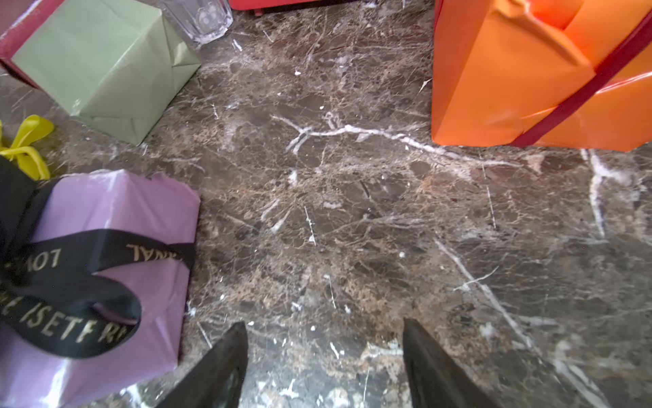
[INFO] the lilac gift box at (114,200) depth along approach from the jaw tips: 7.0 cm
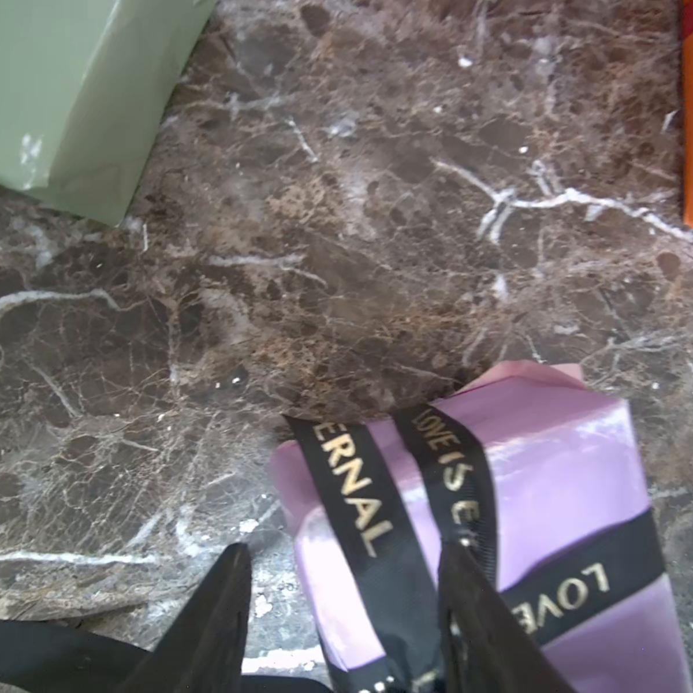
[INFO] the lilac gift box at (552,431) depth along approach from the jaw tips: 4.9 cm
